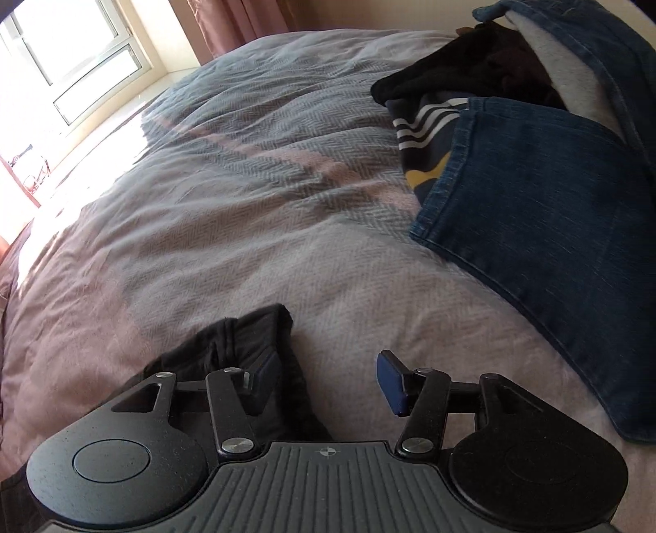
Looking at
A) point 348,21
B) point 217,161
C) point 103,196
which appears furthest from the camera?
point 348,21

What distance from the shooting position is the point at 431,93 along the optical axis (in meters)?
0.265

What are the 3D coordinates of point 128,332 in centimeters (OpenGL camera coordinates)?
(-21.7, -5.0, -27.7)

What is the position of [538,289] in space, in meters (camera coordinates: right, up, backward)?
(0.146, -0.003, -0.180)

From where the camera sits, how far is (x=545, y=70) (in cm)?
16.8

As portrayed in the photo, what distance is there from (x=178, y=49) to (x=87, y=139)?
0.782 metres

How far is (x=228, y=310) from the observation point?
0.810ft

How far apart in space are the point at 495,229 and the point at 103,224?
561 mm

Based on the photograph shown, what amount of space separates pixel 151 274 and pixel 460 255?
315mm

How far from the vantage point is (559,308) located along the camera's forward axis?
0.166m

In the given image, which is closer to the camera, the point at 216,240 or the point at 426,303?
the point at 426,303

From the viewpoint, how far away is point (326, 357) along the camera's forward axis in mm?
192

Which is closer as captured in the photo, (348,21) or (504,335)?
(504,335)

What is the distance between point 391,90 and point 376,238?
19.2cm

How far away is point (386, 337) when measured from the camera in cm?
18.9

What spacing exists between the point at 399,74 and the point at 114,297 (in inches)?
17.27

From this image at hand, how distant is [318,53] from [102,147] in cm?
71.6

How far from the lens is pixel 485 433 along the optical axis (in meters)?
0.058

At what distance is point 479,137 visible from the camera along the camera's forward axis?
0.206 m

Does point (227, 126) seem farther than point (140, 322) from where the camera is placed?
Yes

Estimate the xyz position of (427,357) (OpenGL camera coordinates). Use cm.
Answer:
(5.9, -4.4, -17.7)

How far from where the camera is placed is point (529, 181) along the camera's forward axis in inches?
6.97

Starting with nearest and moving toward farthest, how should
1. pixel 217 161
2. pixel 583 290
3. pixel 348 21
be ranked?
1. pixel 583 290
2. pixel 217 161
3. pixel 348 21
